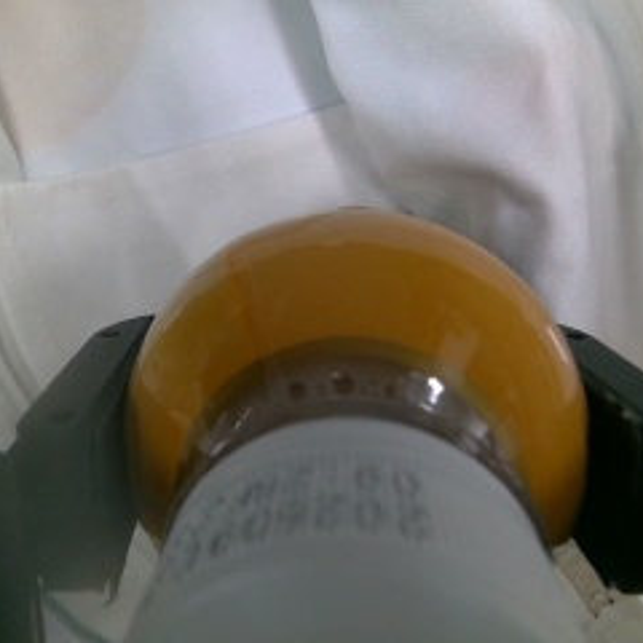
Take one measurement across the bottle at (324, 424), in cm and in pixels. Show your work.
True size ≈ 6.3 cm
Endpoints: (132, 424), (585, 424)
Apparent size = 585 - 132 = 453 px
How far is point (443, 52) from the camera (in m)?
0.138
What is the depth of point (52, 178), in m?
0.209
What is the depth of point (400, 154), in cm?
15.7
